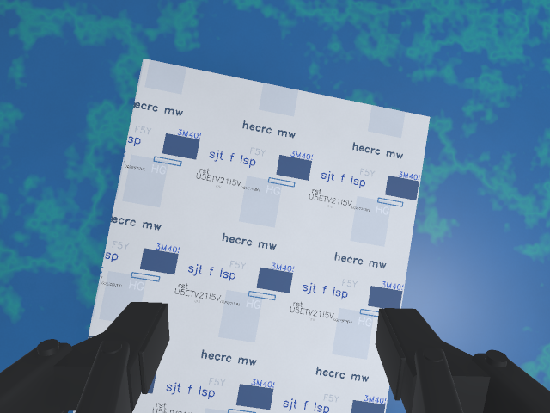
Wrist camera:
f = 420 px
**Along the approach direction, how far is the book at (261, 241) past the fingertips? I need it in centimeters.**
Something like 8.6 centimeters.

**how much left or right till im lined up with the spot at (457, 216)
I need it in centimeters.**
For the spot at (457, 216): 10.3 centimeters to the right.

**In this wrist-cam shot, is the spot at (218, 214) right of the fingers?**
No.

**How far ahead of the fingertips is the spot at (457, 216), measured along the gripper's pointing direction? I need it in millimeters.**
Around 115 millimeters to go.

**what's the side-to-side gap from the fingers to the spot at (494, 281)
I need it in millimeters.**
Close to 124 millimeters to the right.

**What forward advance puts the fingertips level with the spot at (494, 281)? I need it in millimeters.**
About 105 millimeters, forward only.

